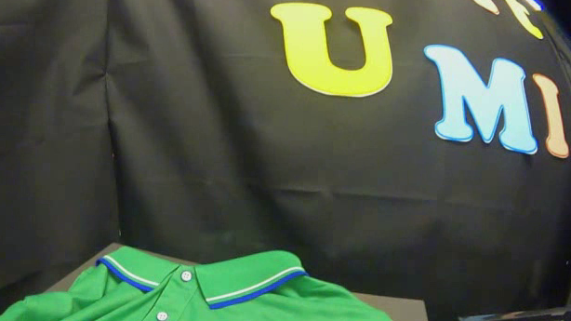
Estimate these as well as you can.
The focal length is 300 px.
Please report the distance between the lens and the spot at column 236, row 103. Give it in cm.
The depth is 79.3 cm.
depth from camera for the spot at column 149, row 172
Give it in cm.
The spot at column 149, row 172 sits about 77.8 cm away.
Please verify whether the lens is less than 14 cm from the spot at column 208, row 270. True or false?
false
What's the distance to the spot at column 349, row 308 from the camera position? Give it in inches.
It's roughly 8.4 in from the lens.
